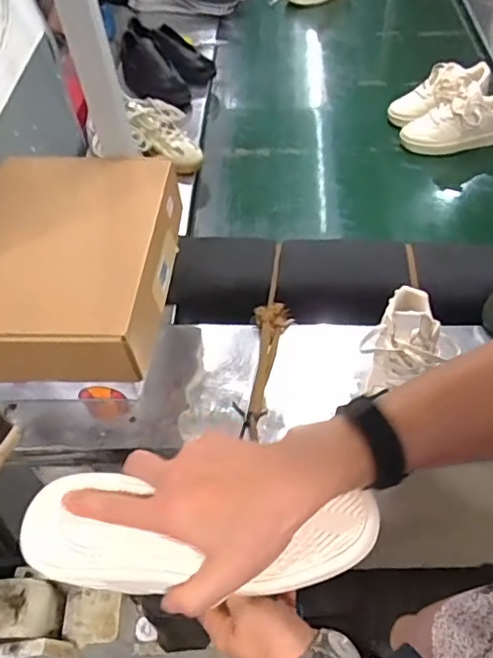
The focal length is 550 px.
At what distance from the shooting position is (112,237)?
84.1 cm

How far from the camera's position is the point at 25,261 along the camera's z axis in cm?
82.6

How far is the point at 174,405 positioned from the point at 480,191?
839mm

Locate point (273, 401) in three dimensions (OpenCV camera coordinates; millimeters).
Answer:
(46, 117, 845)

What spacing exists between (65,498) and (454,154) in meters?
1.20

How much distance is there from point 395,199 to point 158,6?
1019 millimetres

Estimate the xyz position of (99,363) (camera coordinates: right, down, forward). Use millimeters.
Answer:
(-175, 49, 698)

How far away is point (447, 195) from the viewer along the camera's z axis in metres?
1.21

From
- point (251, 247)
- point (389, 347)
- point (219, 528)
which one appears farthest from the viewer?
point (251, 247)

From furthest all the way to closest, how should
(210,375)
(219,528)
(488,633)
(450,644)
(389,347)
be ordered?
(210,375) > (389,347) > (450,644) > (488,633) > (219,528)

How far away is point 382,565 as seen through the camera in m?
1.27

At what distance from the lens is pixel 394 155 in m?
1.29

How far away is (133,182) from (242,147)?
0.55m

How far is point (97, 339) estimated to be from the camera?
66.6cm

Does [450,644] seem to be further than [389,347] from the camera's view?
No

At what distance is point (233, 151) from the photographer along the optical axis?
4.420 ft

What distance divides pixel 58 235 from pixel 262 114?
0.77 meters

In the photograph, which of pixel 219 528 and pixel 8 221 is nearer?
pixel 219 528

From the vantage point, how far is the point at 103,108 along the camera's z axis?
0.84 m

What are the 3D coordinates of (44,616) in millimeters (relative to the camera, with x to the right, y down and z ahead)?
(-209, 306, 573)

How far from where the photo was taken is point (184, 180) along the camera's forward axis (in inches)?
48.34

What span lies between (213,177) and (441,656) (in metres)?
1.04
